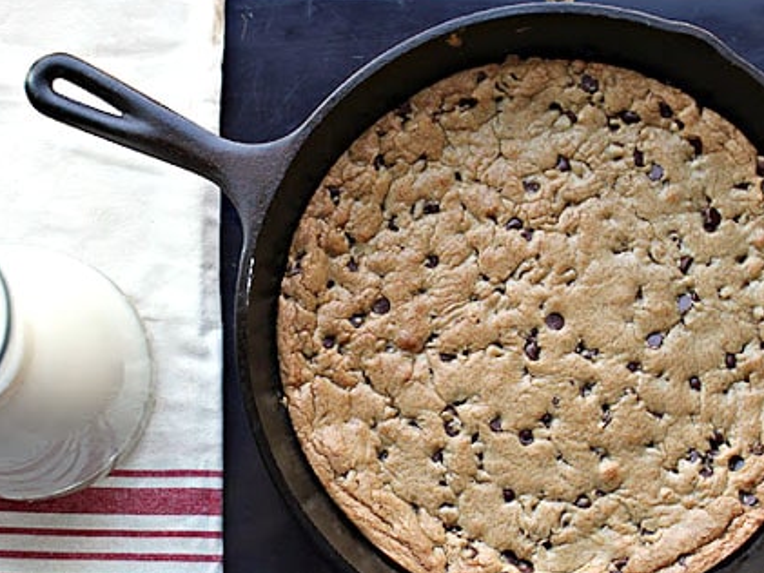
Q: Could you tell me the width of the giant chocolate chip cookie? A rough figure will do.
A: 256mm
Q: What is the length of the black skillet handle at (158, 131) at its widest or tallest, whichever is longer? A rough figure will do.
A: 117mm
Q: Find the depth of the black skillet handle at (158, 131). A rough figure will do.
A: 852mm
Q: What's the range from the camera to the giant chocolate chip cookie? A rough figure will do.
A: 904mm
